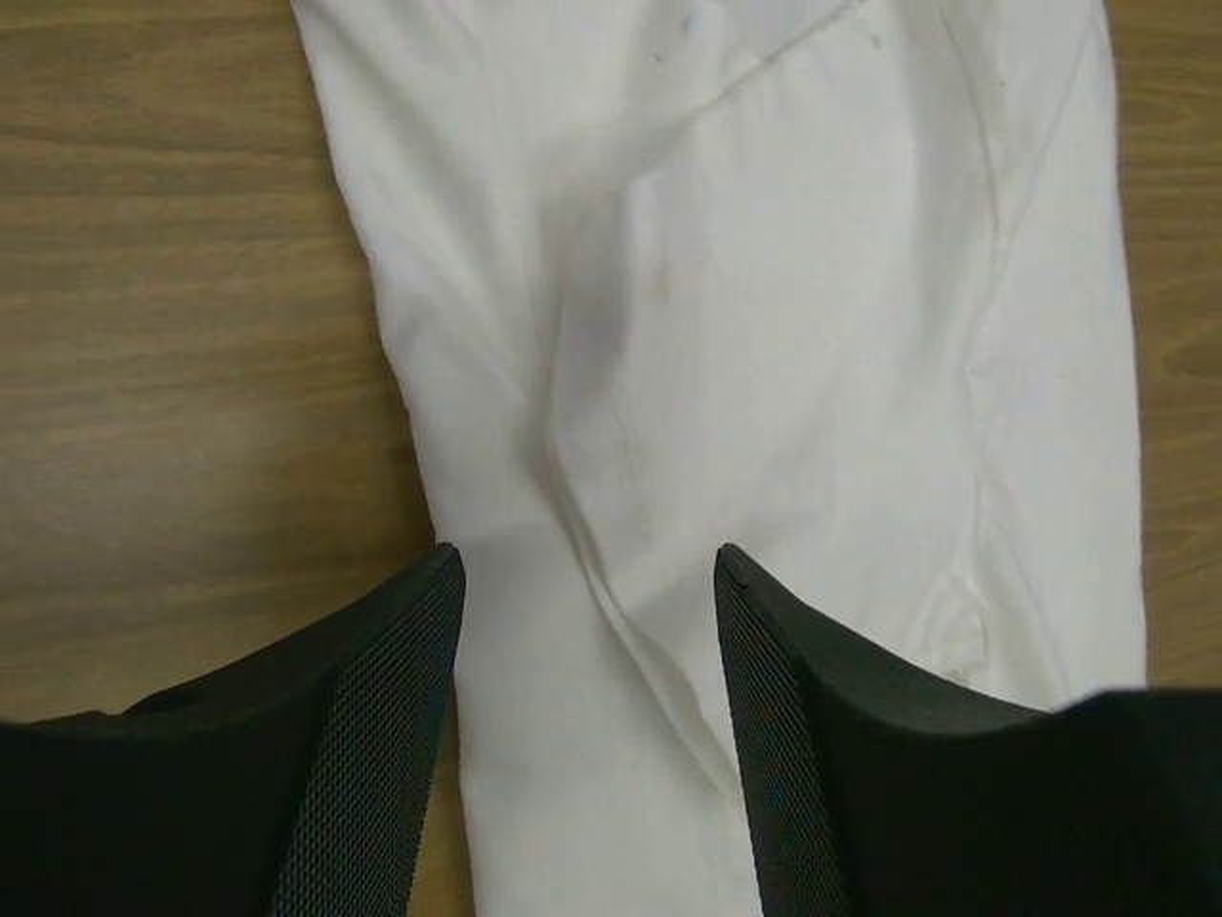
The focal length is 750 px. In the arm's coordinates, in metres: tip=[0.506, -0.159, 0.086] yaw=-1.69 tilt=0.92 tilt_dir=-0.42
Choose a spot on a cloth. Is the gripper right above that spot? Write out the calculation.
Cloth: pixel (589, 572)
Going straight down, the gripper lands at: (512, 533)
Gap right in the image ≈ 0.022 m
Gap up in the image ≈ -0.012 m
Image right, in the arm's axes = (cos(yaw), sin(yaw)) = (cos(-1.69), sin(-1.69)) = (-0.119, -0.993)
Image up, in the arm's axes = (-sin(yaw), cos(yaw)) = (0.993, -0.119)
Move = gap right × image right + gap up × image up = 0.022 × (-0.119, -0.993) + (-0.012) × (0.993, -0.119) = (-0.015, -0.020) m
Target = tip + move = (0.506, -0.159) + (-0.015, -0.020) = (0.491, -0.179) m
Length of the move = √((-0.015)² + (-0.020)²) = 0.025 m
Lined up (within 0.02 m)? 0.025 ≥ 0.02, so no
